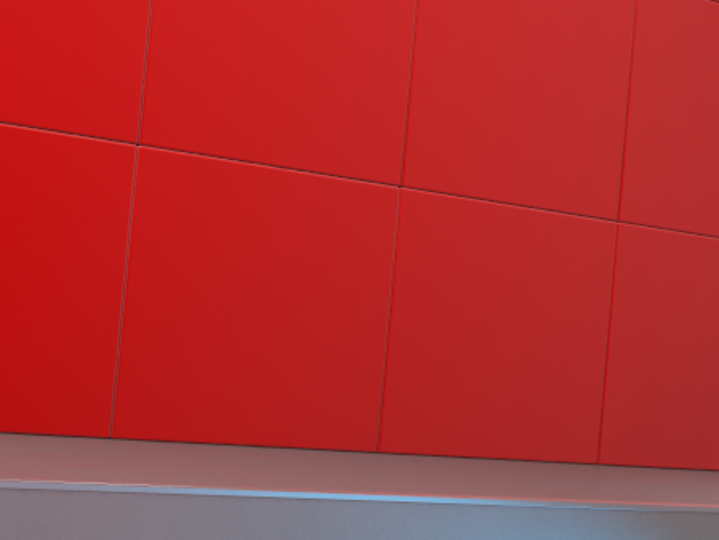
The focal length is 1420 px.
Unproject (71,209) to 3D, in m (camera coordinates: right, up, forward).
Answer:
(-0.47, 0.10, 2.41)

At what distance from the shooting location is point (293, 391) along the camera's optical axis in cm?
257

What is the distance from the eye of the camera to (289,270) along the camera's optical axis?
258 cm

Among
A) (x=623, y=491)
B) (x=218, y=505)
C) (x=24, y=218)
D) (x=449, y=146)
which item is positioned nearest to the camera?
(x=218, y=505)

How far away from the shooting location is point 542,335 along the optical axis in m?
2.80

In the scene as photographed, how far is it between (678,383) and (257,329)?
0.95m

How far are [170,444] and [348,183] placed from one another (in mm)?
581

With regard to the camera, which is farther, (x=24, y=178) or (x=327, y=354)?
(x=327, y=354)

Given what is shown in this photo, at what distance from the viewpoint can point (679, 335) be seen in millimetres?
2948

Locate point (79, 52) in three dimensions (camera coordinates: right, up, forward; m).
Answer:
(-0.46, 0.36, 2.43)

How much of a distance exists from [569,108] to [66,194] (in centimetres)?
102

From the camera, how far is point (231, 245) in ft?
8.30

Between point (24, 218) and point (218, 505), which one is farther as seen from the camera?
point (24, 218)

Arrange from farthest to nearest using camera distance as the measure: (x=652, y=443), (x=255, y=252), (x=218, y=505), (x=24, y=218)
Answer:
(x=652, y=443), (x=255, y=252), (x=24, y=218), (x=218, y=505)

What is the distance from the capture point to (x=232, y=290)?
2531 mm

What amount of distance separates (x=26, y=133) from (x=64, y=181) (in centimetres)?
10

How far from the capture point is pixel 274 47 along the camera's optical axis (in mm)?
2575

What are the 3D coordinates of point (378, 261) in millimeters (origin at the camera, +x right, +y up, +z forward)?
(37, 14, 2652)

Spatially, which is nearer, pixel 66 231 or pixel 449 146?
pixel 66 231

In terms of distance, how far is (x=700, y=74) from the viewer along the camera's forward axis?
2.99 meters

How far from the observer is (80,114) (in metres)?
2.43

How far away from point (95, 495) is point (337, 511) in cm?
30

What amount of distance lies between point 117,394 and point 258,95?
581 millimetres
